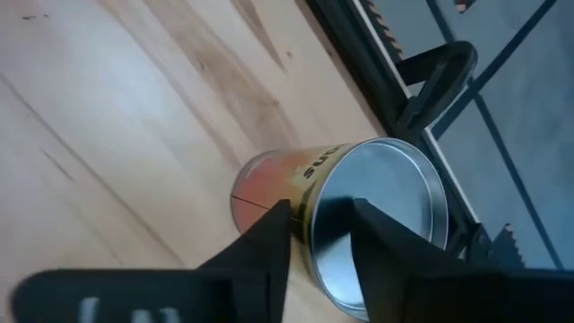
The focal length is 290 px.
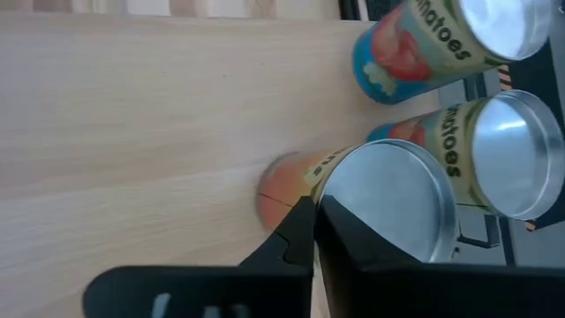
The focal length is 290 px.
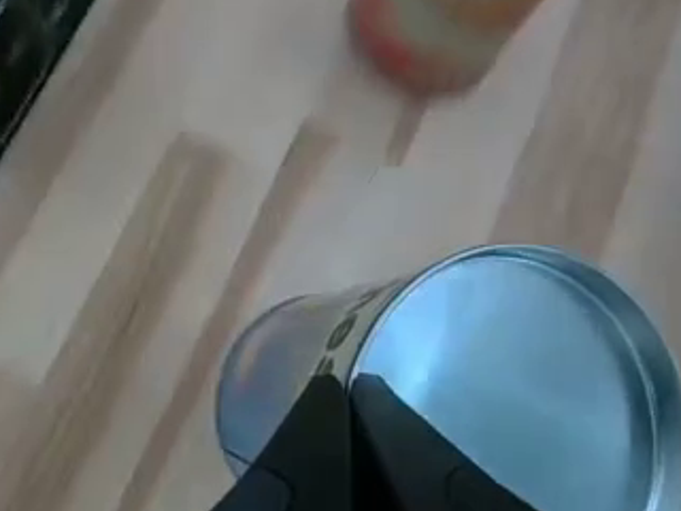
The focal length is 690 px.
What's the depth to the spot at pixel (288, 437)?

79 millimetres

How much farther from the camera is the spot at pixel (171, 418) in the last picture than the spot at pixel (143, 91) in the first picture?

76 millimetres

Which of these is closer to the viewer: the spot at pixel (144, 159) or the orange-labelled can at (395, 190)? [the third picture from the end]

The orange-labelled can at (395, 190)

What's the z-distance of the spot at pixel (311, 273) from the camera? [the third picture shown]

256 millimetres

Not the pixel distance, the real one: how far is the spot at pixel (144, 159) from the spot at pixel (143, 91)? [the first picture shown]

37 millimetres

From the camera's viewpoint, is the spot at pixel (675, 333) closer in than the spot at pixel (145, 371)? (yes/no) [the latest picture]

No

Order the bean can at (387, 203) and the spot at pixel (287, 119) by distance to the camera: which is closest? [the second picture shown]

The bean can at (387, 203)

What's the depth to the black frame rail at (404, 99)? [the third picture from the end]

217 millimetres

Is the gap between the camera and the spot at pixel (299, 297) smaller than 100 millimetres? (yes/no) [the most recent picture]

No

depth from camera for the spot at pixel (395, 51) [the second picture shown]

192 millimetres

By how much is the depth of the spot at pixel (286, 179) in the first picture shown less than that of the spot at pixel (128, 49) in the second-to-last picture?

62 millimetres

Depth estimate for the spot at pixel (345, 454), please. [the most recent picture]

76 millimetres

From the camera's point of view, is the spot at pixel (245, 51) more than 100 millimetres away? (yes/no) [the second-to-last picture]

Yes

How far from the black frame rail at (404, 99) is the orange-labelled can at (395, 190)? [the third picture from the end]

129 millimetres

